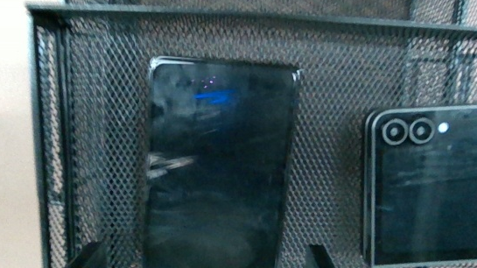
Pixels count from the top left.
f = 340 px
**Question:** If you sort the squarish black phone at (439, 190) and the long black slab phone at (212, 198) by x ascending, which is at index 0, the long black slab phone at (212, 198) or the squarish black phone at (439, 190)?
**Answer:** The long black slab phone.

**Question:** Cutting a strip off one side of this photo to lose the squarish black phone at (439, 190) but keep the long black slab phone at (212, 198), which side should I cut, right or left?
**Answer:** Right.

